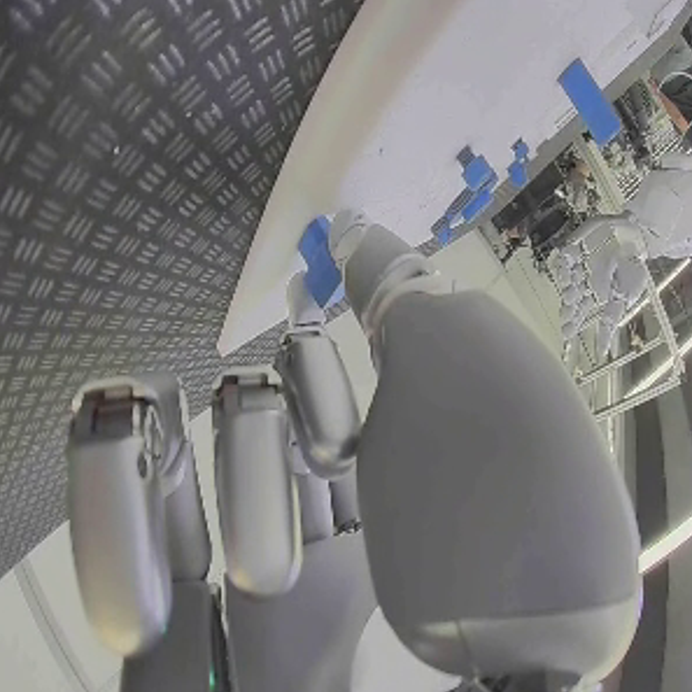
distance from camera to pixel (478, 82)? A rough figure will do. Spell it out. eight centimetres
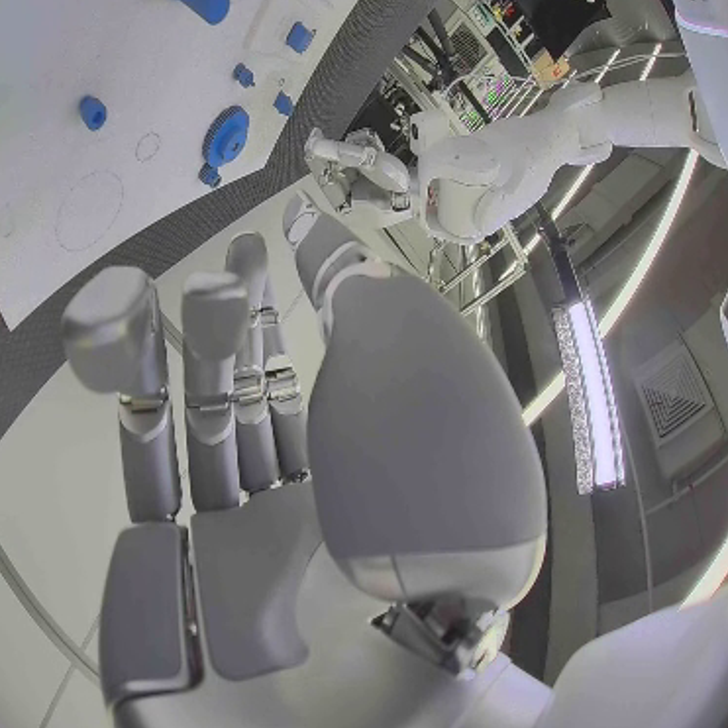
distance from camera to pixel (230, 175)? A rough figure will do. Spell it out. thirty centimetres
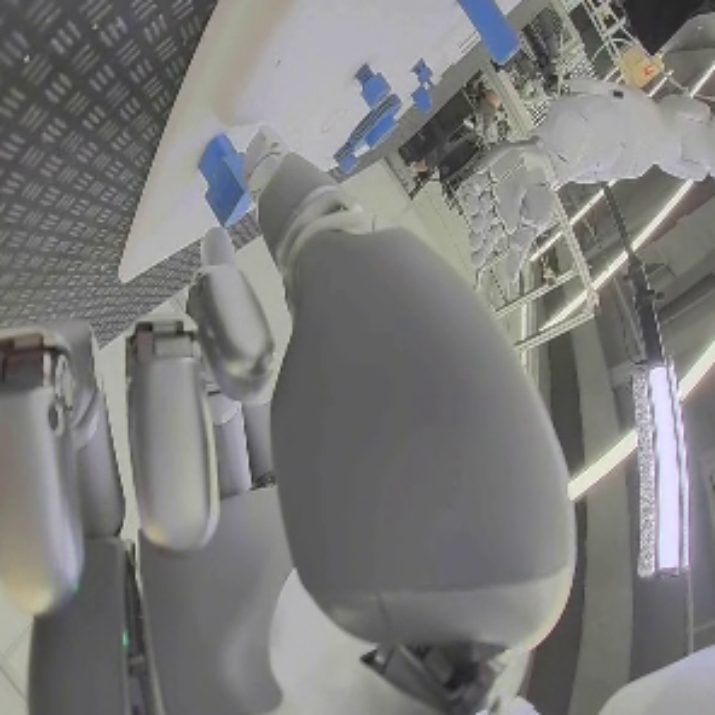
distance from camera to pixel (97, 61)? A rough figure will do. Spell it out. five centimetres
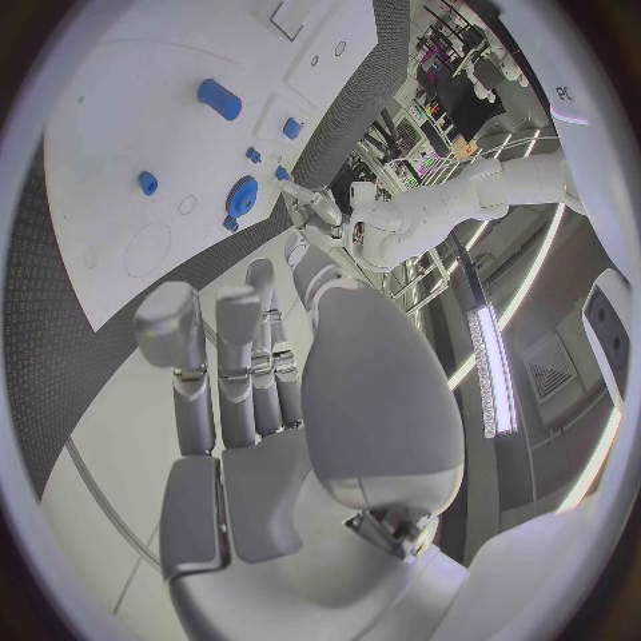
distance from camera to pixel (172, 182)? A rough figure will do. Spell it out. thirteen centimetres
